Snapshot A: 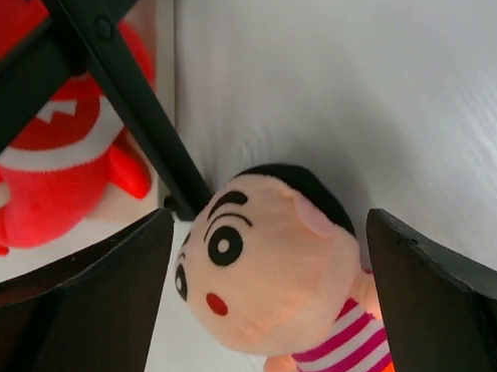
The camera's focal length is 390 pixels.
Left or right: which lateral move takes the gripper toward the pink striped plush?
right
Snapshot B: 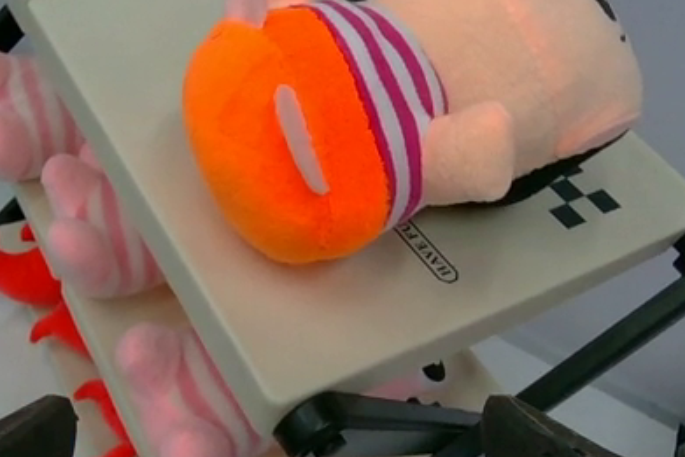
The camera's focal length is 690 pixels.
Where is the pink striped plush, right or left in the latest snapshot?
left
